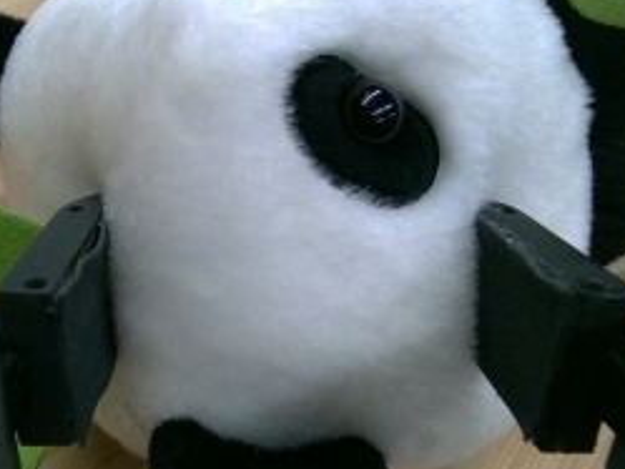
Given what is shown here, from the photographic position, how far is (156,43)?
0.294ft

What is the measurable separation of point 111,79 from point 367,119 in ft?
0.152

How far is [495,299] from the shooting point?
8.5 centimetres

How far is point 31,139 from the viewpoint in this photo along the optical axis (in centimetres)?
10.9

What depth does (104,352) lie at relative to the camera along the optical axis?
80 millimetres

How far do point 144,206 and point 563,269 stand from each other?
0.060m

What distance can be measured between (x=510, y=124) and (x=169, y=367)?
0.244 feet

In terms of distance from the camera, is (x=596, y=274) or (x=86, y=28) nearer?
(x=596, y=274)

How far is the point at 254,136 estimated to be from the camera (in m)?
0.087

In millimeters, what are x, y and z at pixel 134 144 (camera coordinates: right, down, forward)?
(-31, -16, 91)

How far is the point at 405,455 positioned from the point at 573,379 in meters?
0.035

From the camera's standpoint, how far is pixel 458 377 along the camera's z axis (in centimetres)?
9.2

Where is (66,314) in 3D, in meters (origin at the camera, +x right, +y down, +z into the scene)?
(-0.030, 0.010, 0.064)

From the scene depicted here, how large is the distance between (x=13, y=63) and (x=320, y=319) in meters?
0.087

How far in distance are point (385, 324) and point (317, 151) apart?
3.1 cm

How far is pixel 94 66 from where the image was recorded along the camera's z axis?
0.323 feet

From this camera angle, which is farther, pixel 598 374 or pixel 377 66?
pixel 377 66

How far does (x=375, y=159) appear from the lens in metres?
0.096

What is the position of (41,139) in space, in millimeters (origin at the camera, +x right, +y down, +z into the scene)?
(-57, -20, 107)

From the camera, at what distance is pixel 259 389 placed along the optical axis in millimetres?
89

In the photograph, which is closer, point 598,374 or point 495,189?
point 598,374
